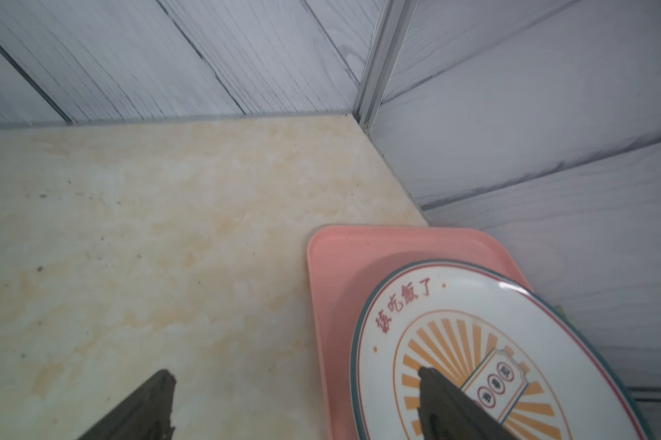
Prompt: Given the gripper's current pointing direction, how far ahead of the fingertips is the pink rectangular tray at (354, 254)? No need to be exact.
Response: The along-axis distance from the fingertips to the pink rectangular tray at (354, 254) works out to 14 cm.

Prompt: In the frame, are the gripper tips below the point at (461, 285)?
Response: Yes.

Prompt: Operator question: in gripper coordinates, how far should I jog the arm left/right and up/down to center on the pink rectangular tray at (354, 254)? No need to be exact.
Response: To line the gripper up with the pink rectangular tray at (354, 254) in its own frame, it should move 5 cm to the right and 4 cm down.

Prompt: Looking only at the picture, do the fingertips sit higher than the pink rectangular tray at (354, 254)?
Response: No.

